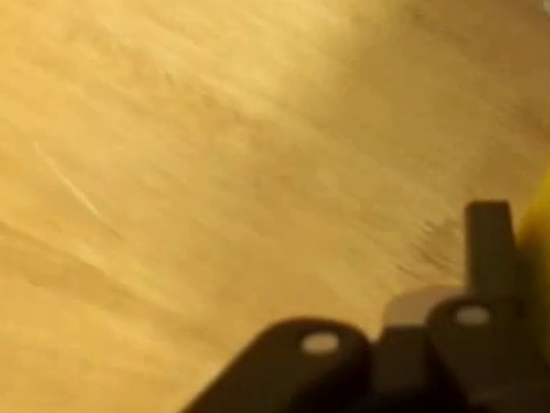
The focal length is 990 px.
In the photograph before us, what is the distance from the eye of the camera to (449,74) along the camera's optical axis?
313mm

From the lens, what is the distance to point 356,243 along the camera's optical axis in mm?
343

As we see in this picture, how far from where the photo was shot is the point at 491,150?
0.319 m

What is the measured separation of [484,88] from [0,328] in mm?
197

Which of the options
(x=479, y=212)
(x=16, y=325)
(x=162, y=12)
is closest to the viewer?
(x=479, y=212)

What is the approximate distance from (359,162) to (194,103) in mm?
57

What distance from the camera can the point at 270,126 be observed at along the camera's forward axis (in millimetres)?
333

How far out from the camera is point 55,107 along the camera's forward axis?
347 millimetres

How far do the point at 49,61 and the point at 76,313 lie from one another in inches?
3.65

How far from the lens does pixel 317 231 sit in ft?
1.130

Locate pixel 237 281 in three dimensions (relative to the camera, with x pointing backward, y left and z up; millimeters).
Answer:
(-358, 12, -26)

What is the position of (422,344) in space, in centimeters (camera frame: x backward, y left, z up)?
(-12.5, -1.9, -1.8)

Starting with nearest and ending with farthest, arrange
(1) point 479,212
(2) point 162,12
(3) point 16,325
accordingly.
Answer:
(1) point 479,212, (2) point 162,12, (3) point 16,325

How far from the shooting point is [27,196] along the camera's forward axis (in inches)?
14.24

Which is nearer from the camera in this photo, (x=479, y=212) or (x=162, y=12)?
(x=479, y=212)

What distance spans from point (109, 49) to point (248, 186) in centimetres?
6.2

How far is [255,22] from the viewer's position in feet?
1.052

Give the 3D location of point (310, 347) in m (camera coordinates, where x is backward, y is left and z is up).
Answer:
(-0.117, -0.004, -0.016)

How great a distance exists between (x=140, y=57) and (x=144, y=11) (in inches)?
0.59

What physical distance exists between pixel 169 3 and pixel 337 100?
6.1 cm

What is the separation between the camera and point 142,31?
330 millimetres
